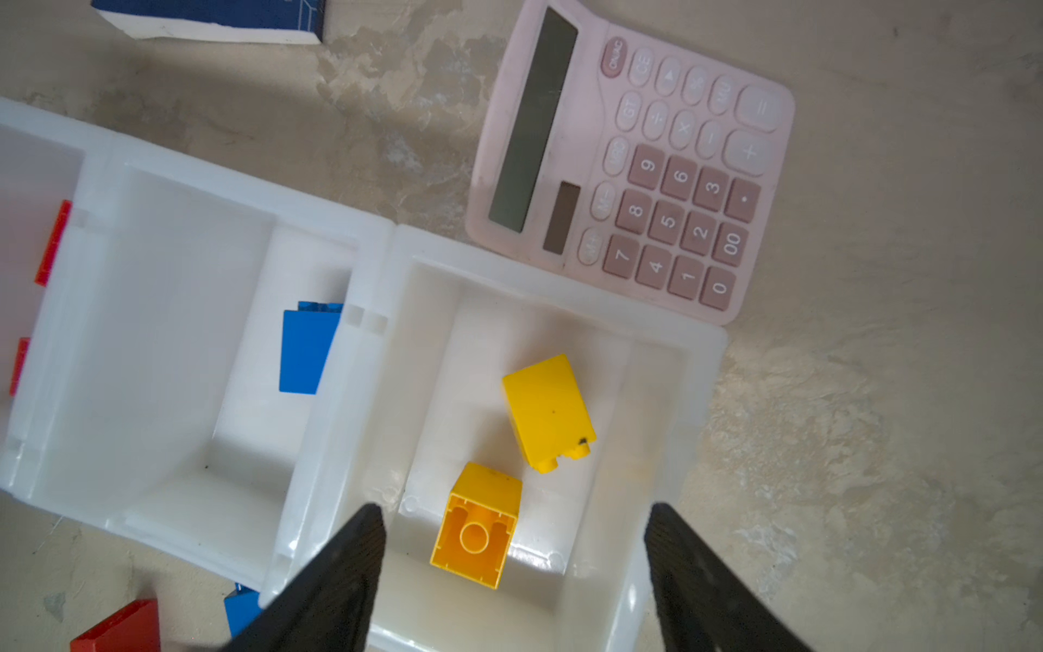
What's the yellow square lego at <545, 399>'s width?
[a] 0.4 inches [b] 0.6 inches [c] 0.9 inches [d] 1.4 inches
[d] 1.4 inches
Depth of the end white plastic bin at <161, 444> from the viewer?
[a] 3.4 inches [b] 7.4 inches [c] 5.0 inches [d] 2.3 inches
[b] 7.4 inches
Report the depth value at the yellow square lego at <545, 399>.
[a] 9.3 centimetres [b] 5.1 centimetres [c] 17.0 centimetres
[c] 17.0 centimetres
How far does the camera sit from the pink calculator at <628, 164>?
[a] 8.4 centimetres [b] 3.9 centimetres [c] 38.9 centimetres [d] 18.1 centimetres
[d] 18.1 centimetres
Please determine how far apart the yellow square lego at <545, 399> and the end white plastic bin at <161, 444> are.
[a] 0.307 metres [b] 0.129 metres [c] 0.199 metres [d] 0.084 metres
[c] 0.199 metres
